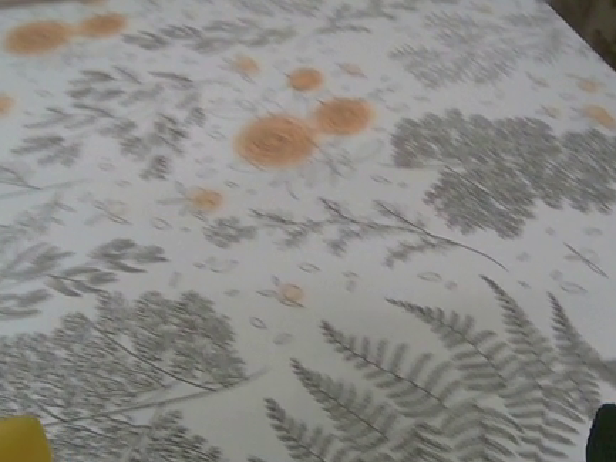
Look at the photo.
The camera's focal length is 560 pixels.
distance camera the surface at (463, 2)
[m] ~0.384 meters.
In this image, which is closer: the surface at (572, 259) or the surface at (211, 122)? The surface at (572, 259).
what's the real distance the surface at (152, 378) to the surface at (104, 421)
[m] ~0.022 meters.
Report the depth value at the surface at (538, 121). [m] ~0.302 meters.
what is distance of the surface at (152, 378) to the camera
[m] ~0.207 meters.
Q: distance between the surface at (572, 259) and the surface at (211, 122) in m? ~0.191 meters.
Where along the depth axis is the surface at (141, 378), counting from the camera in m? ~0.207 meters.
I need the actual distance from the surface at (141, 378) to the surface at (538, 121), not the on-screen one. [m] ~0.240 meters.
